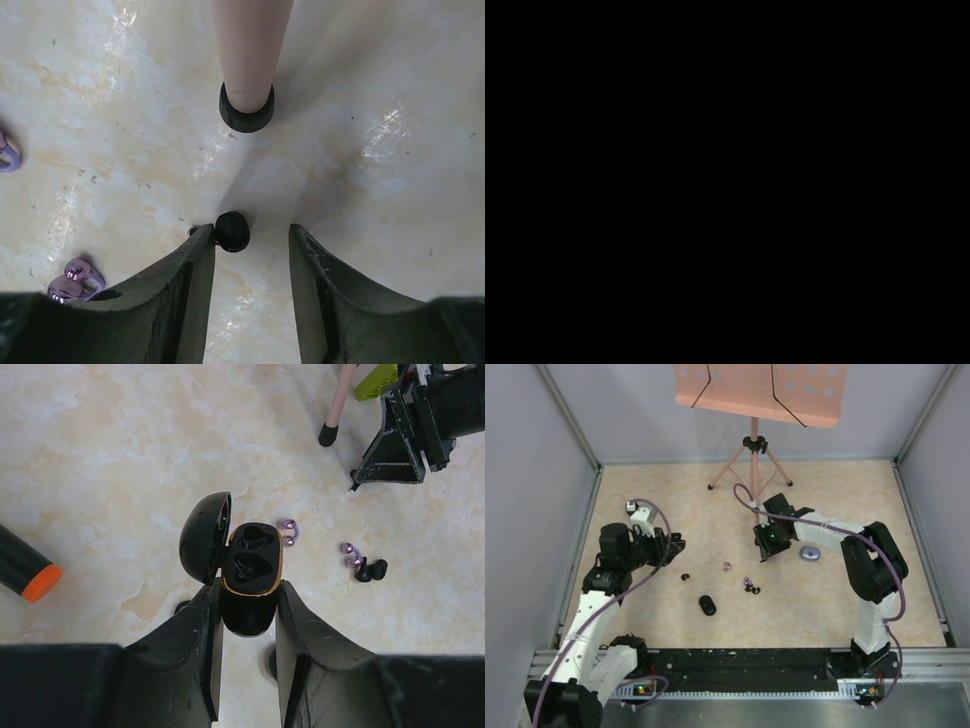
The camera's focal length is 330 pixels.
| estimated depth of the black earbud at (232, 231) (millimetres) | 148 |
| farther one between point (434, 339) and point (396, 276) | point (396, 276) |
| point (57, 69) observed depth (millimetres) | 144 |
| front-most of point (117, 71), point (121, 275) | point (117, 71) |
